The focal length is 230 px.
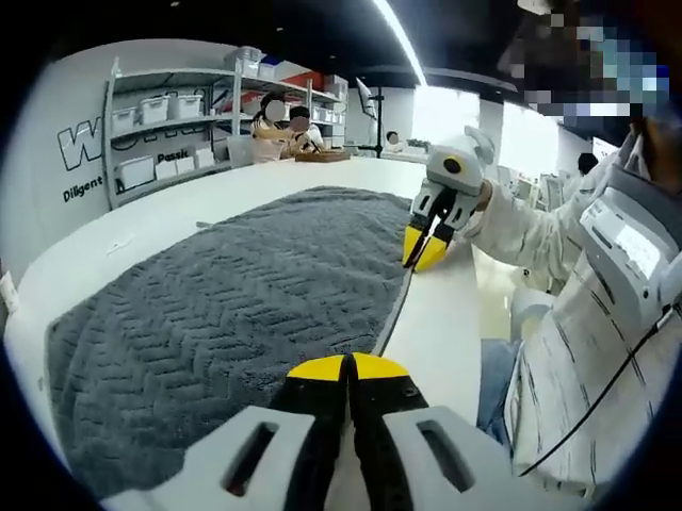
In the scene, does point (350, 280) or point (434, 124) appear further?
point (434, 124)

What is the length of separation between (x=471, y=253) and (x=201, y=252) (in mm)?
389

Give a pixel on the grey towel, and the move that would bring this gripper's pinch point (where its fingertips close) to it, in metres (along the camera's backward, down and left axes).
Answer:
(245, 287), offset (-0.083, -0.019, 0.096)

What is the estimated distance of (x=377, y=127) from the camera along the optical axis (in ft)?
6.458

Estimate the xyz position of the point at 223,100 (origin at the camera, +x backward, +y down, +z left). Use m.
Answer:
(-2.223, -2.146, 1.683)

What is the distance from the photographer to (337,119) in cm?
417.9

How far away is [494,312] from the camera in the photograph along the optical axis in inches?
50.39

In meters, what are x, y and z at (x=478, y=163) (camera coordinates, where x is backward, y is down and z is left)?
(-0.221, -0.112, -0.161)

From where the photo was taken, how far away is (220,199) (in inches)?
20.40

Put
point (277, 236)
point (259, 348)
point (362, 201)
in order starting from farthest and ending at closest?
point (362, 201) → point (277, 236) → point (259, 348)

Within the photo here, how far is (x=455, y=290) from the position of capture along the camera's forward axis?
0.748 ft

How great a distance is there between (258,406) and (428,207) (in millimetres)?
277

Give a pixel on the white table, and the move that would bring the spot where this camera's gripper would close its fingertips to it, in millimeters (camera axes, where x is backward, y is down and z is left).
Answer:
(160,213), offset (-321, -164, 491)

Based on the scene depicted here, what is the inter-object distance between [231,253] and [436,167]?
28.1 centimetres

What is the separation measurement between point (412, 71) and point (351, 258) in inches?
217.95

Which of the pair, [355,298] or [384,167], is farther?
[384,167]

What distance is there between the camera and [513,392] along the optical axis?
0.214m

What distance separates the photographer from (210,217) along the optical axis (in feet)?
1.292

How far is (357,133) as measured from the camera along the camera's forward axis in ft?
16.933
